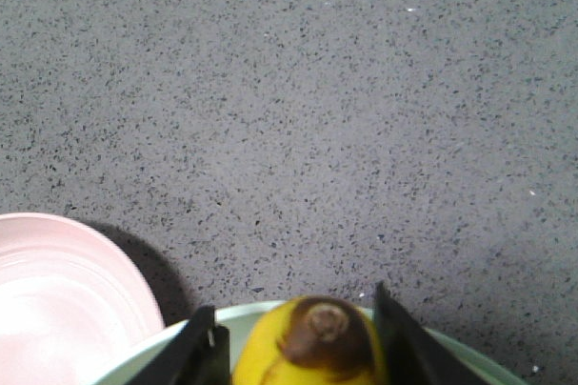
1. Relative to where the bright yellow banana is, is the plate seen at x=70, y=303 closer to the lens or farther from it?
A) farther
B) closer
A) farther
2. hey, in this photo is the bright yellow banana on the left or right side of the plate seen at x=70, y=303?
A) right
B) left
A) right
